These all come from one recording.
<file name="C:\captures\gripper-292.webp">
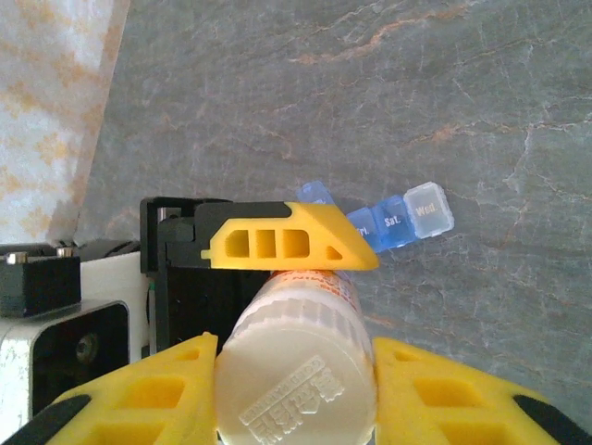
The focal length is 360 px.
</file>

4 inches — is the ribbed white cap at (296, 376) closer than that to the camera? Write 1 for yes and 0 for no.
1
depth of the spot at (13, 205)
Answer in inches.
About 24.8 inches.
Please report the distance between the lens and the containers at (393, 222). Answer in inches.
About 11.7 inches.
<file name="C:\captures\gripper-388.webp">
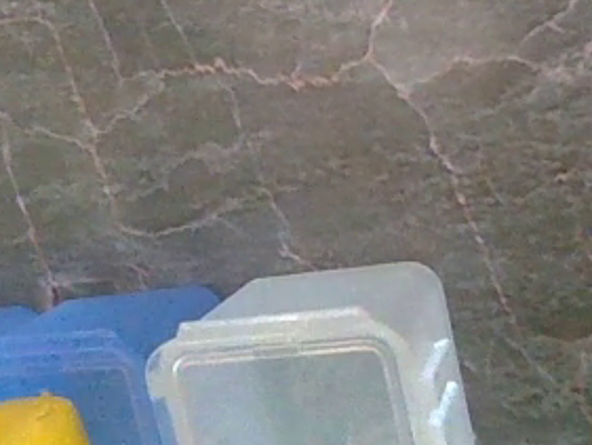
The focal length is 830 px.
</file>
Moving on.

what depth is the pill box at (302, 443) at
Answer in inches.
About 3.3 inches.
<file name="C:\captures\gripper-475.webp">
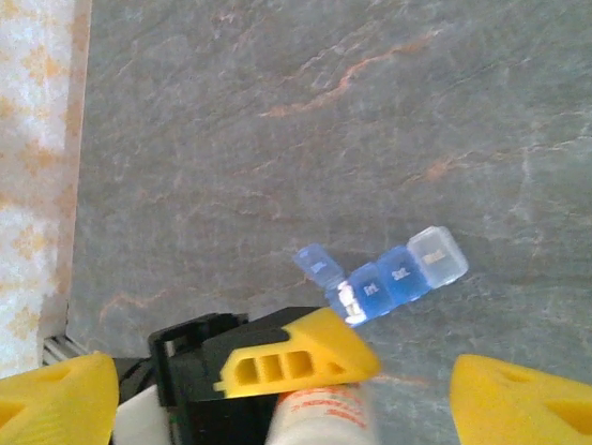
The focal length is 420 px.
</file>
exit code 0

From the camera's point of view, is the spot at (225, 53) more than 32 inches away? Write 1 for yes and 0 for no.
0
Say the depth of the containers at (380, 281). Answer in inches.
About 12.9 inches.
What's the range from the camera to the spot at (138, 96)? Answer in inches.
About 21.2 inches.
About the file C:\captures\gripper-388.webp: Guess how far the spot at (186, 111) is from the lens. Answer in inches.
About 4.1 inches.
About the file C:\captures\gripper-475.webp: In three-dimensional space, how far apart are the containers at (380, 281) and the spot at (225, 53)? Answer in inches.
About 11.6 inches.
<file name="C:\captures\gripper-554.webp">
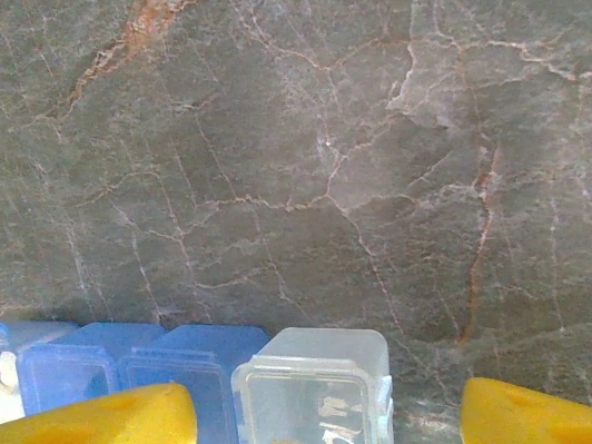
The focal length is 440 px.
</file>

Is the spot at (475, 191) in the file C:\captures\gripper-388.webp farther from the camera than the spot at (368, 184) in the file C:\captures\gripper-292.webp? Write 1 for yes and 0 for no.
0
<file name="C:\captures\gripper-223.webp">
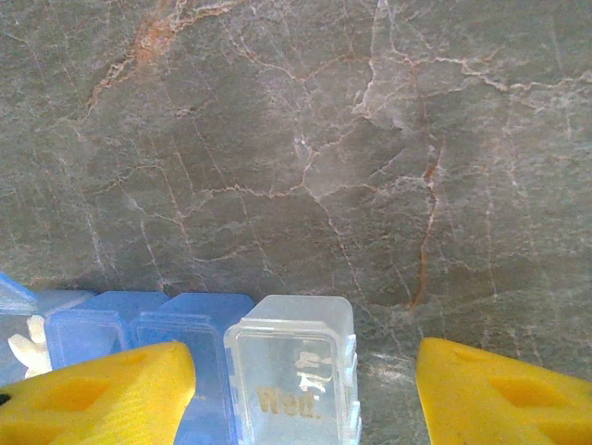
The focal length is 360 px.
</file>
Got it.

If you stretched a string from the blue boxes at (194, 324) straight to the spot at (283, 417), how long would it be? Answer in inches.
About 1.2 inches.
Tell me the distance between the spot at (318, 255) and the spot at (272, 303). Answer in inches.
About 0.7 inches.
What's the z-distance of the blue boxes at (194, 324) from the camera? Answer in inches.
About 3.6 inches.
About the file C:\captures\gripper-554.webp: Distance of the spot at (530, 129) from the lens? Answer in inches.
About 3.2 inches.
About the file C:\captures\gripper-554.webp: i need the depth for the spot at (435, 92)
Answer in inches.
About 3.4 inches.
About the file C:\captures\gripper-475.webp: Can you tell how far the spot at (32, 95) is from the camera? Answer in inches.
About 25.1 inches.
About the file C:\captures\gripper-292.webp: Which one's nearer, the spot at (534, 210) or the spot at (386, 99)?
The spot at (534, 210).
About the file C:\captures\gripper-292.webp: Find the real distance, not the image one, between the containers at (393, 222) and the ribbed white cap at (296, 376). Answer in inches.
About 9.1 inches.
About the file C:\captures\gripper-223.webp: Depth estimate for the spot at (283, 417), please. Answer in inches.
About 3.4 inches.
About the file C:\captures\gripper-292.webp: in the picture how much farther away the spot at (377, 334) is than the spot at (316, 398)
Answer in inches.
About 9.7 inches.
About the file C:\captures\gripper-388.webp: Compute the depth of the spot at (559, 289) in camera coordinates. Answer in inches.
About 3.7 inches.
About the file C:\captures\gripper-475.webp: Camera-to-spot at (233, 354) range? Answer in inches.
About 6.8 inches.
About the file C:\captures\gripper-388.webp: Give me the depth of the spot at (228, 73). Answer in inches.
About 4.0 inches.
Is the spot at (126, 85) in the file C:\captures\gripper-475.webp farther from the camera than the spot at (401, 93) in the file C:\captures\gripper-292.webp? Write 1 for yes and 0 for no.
1
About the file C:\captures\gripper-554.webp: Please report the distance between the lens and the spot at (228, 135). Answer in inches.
About 4.0 inches.
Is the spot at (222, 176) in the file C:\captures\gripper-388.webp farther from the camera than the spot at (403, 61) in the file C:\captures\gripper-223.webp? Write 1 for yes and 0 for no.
1
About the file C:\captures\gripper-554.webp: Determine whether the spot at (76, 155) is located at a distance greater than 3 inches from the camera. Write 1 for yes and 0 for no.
1
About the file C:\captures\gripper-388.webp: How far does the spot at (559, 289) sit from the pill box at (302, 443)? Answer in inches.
About 1.3 inches.
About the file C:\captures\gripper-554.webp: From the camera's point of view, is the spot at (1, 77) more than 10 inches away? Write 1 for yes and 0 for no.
0
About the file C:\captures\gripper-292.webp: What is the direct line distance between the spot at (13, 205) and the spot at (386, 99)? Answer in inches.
About 26.1 inches.
